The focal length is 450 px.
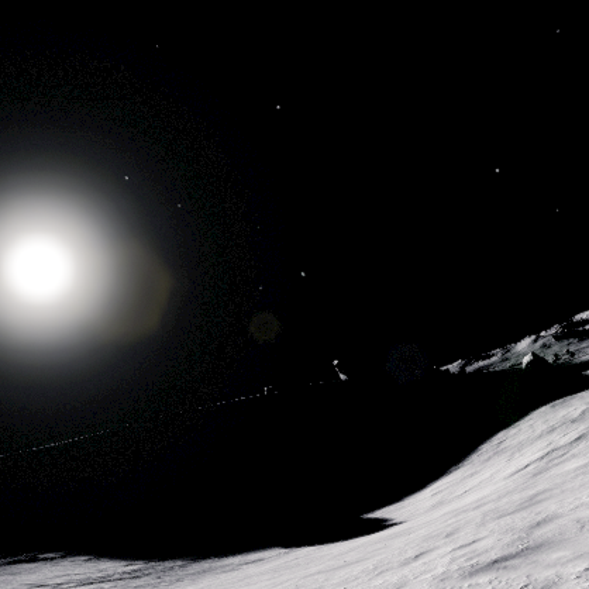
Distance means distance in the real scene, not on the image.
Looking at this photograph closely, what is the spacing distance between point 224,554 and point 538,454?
60.8 feet

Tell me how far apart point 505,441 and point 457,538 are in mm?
28933

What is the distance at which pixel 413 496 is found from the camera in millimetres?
26952

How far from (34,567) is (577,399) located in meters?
43.7

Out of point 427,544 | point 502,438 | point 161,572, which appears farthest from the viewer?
point 502,438

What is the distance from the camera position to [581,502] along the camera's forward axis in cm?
634

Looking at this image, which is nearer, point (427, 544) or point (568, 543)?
point (568, 543)

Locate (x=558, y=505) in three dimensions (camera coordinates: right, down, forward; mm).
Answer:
(4437, 3571, 6880)

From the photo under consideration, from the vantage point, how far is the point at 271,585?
983cm

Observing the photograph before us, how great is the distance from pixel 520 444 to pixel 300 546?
1616cm

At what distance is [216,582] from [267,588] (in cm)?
772

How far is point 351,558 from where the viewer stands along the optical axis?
10330 mm

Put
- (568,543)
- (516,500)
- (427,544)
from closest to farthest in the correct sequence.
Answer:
(568,543), (427,544), (516,500)

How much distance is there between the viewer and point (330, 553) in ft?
50.5

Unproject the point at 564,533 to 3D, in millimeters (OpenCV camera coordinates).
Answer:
(3208, 2861, 4830)

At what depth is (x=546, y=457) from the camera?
63.9 ft

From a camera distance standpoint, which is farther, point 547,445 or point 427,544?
point 547,445

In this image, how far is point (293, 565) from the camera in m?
14.4

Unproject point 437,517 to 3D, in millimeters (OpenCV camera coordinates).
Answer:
(4931, 7754, 14326)

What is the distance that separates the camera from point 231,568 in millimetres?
20500

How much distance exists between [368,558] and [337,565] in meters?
0.89

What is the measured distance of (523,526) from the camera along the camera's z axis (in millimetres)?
6114
